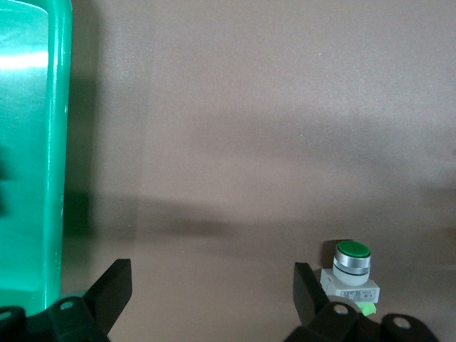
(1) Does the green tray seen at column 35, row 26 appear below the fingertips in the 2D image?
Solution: No.
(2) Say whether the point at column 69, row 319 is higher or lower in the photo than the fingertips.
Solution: In the photo, the point at column 69, row 319 appears lower than the fingertips.
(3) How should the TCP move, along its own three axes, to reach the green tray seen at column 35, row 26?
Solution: You'd move 0.113 m left, 0.154 m up and 0.023 m forward.
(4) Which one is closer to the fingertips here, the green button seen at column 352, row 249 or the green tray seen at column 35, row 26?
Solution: The green button — that one's closer.
